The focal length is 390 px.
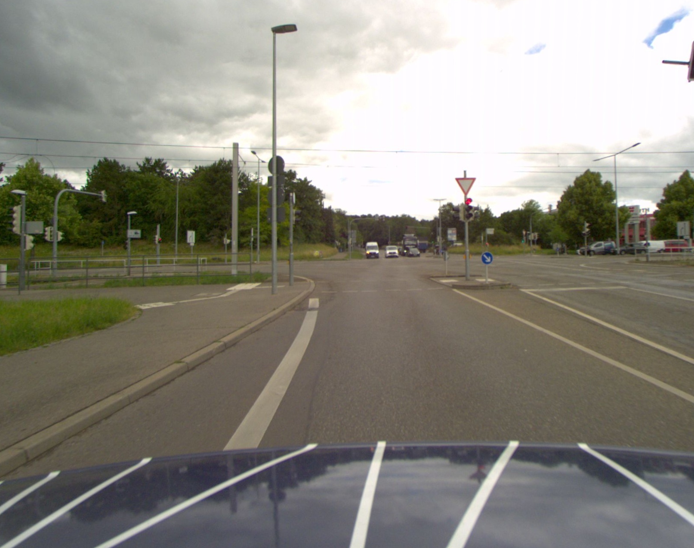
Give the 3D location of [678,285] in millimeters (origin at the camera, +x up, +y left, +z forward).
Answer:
(-371, -10528, 11522)

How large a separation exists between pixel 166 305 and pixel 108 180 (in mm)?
62497

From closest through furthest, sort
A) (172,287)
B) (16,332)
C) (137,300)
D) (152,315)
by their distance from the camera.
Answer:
(16,332)
(152,315)
(137,300)
(172,287)

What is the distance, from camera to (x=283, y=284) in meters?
17.2

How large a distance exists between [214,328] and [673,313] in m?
9.21

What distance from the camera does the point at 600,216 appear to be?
5345 cm

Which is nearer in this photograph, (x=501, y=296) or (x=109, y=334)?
(x=109, y=334)

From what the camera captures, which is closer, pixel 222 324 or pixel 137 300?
pixel 222 324

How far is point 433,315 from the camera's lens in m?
8.82

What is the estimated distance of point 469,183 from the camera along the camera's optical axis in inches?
575

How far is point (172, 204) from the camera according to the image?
63.7 metres

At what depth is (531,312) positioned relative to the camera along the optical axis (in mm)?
8493

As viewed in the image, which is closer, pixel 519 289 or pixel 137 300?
pixel 519 289

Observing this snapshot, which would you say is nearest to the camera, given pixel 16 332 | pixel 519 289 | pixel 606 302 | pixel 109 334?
pixel 16 332

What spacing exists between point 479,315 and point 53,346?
7850 millimetres

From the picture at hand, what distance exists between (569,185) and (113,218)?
72.6 metres

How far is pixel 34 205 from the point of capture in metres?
38.2

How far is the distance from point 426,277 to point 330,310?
10.3 m

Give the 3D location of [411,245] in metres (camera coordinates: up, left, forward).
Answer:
(5.05, -11.56, 67.89)

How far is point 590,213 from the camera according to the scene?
54.0 m

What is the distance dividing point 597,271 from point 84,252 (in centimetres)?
6331

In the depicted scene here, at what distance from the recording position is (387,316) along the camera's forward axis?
9033 millimetres

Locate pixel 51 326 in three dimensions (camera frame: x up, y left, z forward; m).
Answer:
(-0.94, 5.48, 8.00)
